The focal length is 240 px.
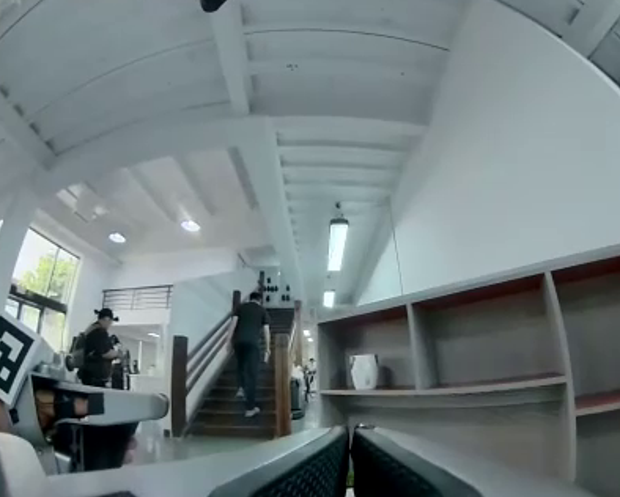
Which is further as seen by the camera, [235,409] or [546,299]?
[235,409]

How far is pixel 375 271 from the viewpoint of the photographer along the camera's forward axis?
127.11 inches

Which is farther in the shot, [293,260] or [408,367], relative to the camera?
[293,260]

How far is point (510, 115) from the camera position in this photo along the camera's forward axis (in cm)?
75.5

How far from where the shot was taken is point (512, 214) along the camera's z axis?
2.508 feet

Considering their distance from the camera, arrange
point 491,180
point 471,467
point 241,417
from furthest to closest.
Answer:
point 241,417
point 491,180
point 471,467

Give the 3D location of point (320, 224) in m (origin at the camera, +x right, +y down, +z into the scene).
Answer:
(0.128, -0.317, 3.118)

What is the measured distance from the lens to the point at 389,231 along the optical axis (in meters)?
2.591

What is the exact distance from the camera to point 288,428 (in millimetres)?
2354

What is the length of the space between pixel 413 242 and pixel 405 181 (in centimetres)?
62.3

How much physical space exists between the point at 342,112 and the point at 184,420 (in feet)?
12.145

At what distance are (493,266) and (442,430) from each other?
30.18 inches

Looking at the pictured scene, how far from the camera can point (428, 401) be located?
18.95 inches

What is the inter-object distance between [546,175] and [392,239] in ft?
6.211

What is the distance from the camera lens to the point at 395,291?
227.5 cm

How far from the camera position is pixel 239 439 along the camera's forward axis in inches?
90.36

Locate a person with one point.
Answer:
[247,348]

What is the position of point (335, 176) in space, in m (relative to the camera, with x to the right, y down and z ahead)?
(0.247, -0.728, 2.416)
